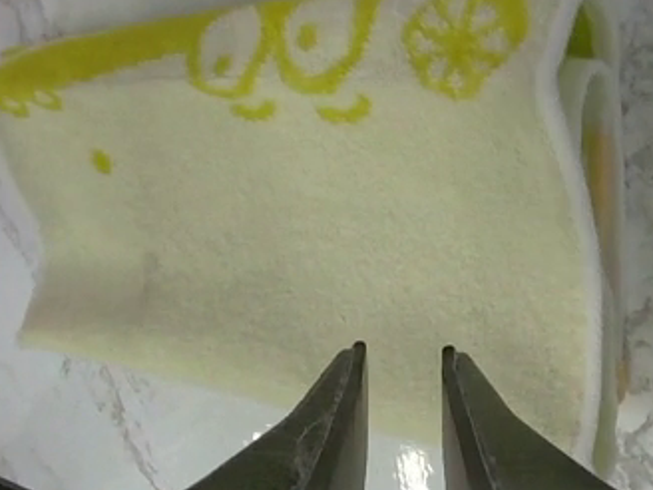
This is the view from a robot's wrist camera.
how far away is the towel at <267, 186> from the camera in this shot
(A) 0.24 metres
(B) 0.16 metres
A
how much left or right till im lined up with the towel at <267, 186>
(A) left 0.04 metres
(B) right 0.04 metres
A
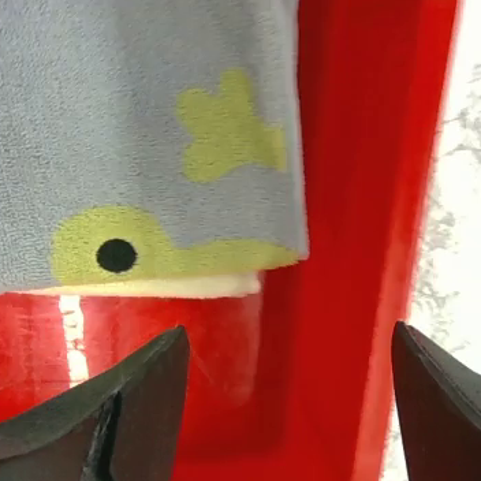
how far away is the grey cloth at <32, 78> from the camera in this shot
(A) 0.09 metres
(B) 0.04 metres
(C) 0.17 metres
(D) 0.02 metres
C
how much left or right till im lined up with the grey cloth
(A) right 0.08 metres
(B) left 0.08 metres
B
